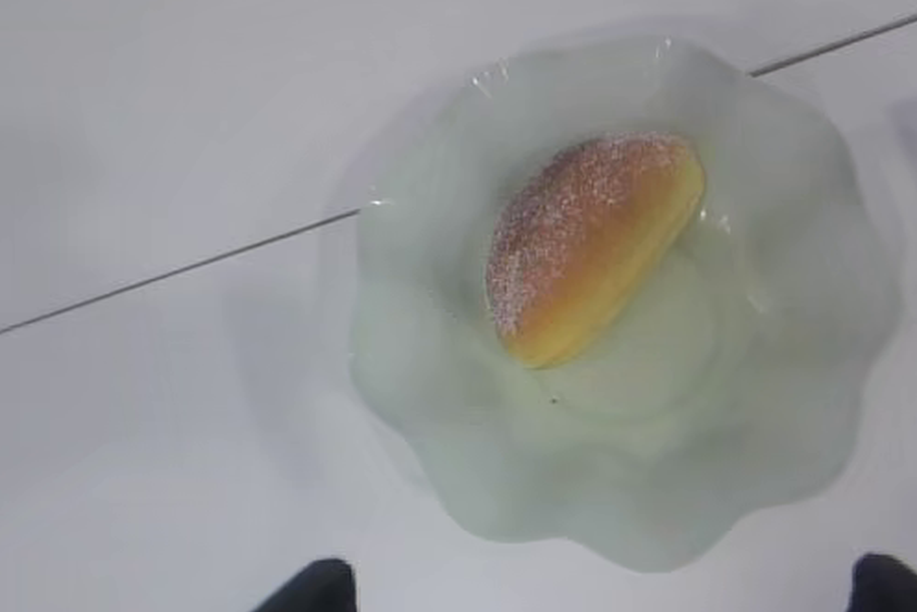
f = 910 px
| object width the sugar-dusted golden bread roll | 6.2 cm. |
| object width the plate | 21.2 cm. |
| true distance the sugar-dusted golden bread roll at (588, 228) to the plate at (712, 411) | 10.3 cm. |
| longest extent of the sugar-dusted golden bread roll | 10.8 cm. |
